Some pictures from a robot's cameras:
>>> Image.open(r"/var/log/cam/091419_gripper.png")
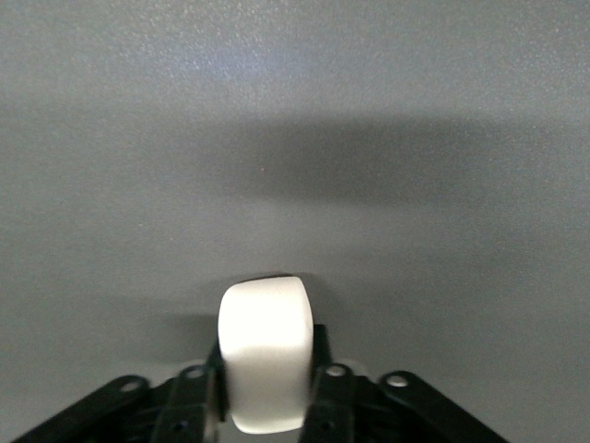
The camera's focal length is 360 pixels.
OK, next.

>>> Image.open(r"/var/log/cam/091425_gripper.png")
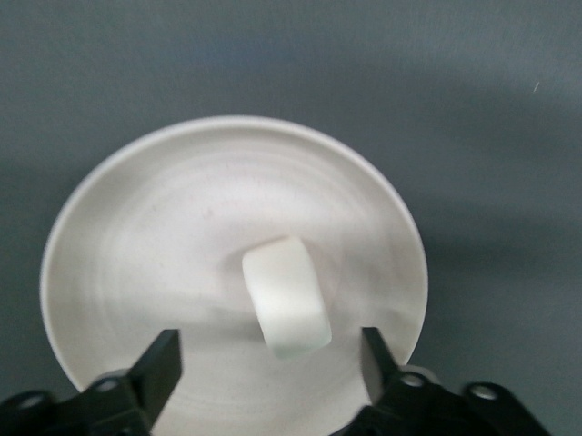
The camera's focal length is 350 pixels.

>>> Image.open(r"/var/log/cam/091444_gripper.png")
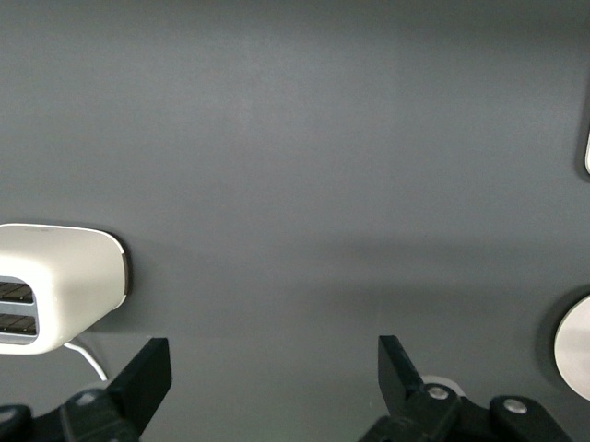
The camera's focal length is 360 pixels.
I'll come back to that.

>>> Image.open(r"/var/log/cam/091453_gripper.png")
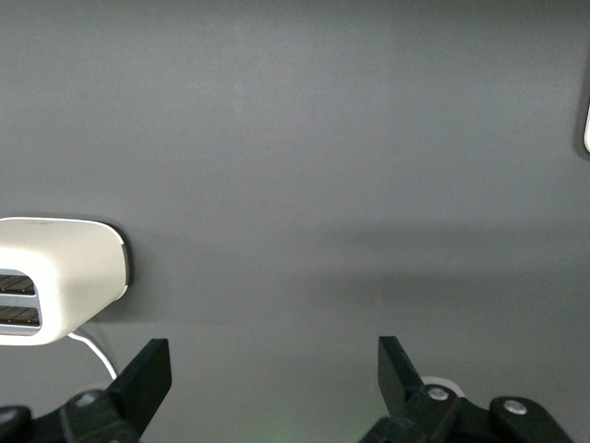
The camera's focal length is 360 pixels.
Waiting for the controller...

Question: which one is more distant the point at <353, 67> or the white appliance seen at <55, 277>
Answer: the point at <353, 67>

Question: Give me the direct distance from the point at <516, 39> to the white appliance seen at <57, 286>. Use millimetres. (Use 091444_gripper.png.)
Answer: 661 millimeters

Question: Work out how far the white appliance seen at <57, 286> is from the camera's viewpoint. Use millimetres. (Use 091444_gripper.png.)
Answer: 421 millimeters

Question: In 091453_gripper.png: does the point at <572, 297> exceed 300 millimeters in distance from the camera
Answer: yep

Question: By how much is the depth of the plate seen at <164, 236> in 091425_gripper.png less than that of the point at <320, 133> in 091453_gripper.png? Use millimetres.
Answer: 326 millimeters

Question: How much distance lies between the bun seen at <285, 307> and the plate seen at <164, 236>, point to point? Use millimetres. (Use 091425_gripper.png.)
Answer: 79 millimeters

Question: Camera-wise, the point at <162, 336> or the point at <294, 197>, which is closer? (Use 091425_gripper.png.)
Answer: the point at <162, 336>

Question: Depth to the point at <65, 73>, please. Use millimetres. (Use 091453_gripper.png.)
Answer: 517 millimeters

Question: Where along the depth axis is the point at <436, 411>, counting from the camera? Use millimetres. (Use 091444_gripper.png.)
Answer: 98 millimeters

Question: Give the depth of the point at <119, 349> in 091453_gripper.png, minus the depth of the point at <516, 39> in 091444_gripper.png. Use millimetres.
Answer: 150 millimeters

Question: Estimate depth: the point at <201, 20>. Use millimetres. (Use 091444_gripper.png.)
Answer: 493 millimeters

